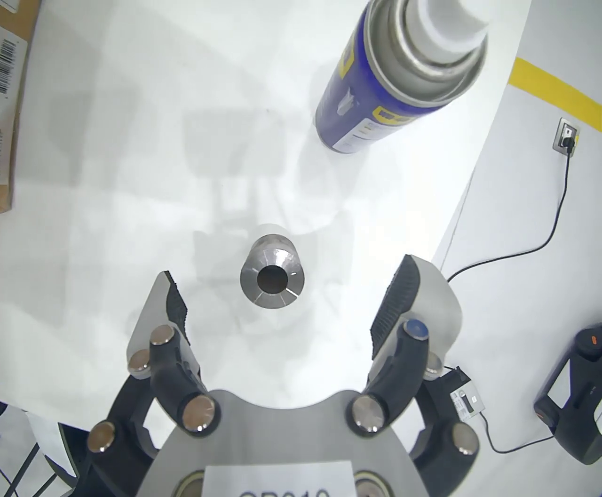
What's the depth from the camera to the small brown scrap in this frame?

No small brown scrap in this image

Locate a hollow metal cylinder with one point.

<273, 276>

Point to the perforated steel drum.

Not in view

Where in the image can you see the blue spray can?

<376, 93>

